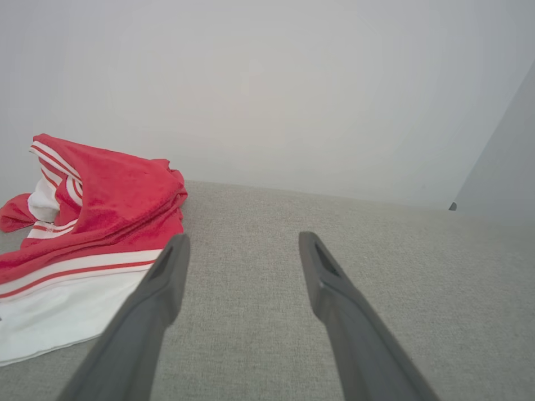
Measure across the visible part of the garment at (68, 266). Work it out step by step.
Real size ≈ 20.8 cm
Edges: (24, 359), (122, 153)
Size in the image = √((122 − 24)² + (359 − 153)²) = 228 px
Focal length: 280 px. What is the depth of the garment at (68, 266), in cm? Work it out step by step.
Depth = focal length × real size / size in the image = 280 × 20.8 / 228 = 25.5 cm
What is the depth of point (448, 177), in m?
0.666
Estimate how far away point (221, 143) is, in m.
0.645
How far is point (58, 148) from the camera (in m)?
0.278
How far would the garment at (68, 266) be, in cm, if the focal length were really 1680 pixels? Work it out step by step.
Depth = focal length × real size / size in the image = 1680 × 20.8 / 228 = 153.3 cm
